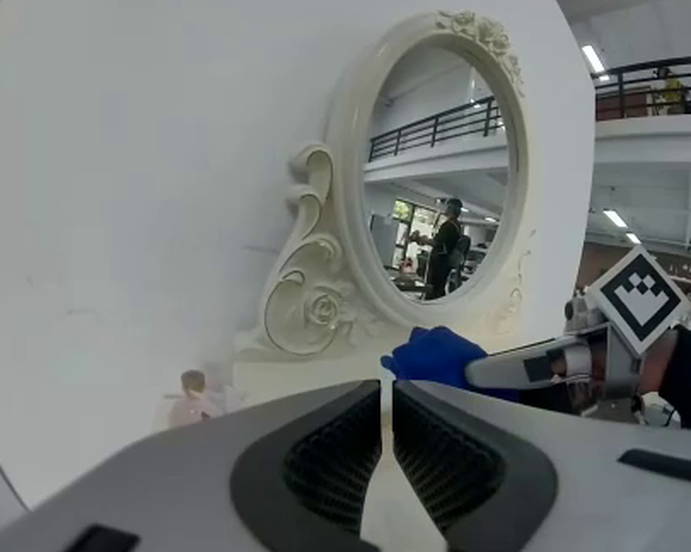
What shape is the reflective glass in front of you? The glass is oval.
Looking at this photo, is pixel [557, 36] farther from the camera than the cloth at [435, 353]? Return a boolean. True
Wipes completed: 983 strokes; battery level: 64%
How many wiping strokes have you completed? 983 strokes
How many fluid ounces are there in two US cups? 16 fluid ounces
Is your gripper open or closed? My gripper is closed, or very nearly so.
Depth to pixel [550, 334], please. Measure in mm. 801
Using depth, how far is the cloth at [435, 353] from pixel [239, 416]? Measure in mm. 178
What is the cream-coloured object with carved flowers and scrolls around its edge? It is a mirror in an ornate frame.
Depth of pixel [210, 116] from the viewer? Measure in mm. 326
